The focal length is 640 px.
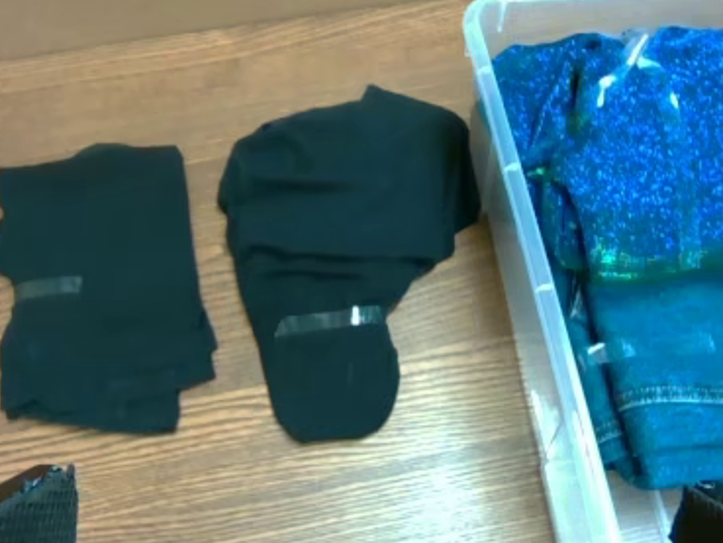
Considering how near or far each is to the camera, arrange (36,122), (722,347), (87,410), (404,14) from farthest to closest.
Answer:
(404,14)
(36,122)
(87,410)
(722,347)

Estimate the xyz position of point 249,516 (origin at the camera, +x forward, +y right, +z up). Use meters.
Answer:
(0.403, -0.070, -0.155)

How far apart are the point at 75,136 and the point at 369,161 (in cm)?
26.8

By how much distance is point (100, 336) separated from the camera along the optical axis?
0.45 metres

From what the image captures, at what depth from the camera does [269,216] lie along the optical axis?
478 millimetres

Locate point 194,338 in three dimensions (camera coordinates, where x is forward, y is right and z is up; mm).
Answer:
(455, -118, -47)

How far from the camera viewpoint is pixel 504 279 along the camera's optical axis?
475 millimetres

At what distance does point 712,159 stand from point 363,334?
0.816 feet

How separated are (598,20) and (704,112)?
0.12 m

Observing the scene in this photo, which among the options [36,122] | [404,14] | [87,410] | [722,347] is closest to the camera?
[722,347]

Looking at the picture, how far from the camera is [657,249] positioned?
369mm

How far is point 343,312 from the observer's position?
1.489ft

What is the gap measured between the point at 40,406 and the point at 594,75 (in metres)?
0.42

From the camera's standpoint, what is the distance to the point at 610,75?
38.9 cm

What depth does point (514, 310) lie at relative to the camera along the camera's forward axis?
0.46 metres

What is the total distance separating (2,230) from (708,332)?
500mm

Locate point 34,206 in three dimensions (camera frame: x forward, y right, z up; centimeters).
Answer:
(49.0, -24.9, 4.9)

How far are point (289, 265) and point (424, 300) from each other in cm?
10.3

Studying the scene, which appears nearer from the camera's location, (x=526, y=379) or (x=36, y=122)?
(x=526, y=379)

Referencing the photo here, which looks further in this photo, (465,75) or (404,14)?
(404,14)

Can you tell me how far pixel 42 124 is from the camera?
57.5 centimetres

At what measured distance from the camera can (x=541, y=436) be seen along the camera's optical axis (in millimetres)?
420

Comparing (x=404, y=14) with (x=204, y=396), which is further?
(x=404, y=14)
